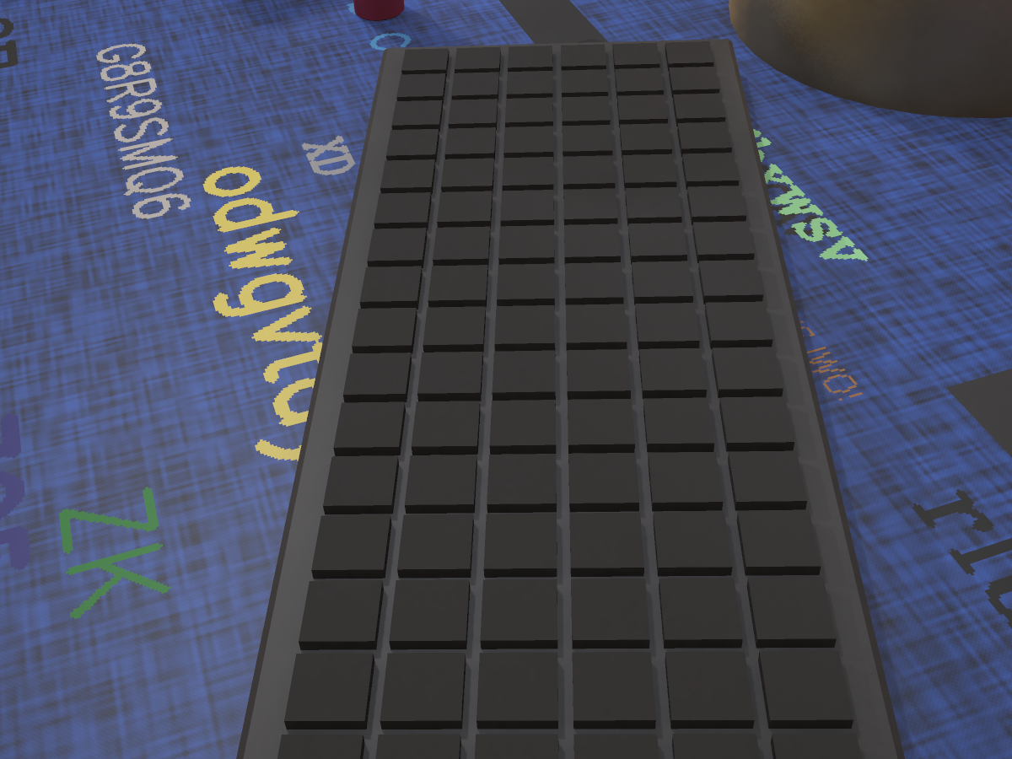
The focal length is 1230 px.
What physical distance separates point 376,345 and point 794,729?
0.485 ft

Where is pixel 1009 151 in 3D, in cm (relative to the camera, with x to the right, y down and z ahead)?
(17.0, -7.7, 41.6)

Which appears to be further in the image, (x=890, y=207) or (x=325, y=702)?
(x=890, y=207)

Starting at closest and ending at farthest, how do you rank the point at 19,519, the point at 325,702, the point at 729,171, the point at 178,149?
the point at 325,702 → the point at 19,519 → the point at 729,171 → the point at 178,149

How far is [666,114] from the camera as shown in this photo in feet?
1.35

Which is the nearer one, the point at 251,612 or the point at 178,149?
the point at 251,612

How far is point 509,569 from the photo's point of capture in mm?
270

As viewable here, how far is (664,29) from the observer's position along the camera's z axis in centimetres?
49.3

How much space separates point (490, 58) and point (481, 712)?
271mm

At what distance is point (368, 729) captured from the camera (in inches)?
9.63

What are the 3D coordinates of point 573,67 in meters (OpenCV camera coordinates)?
(0.024, -0.111, 0.439)

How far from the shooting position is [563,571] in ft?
0.89

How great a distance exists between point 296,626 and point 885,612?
131mm

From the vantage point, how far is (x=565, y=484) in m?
0.29

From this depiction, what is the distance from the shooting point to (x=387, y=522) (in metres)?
0.28

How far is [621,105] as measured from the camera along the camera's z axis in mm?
416

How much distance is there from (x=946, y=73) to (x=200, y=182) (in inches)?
10.19
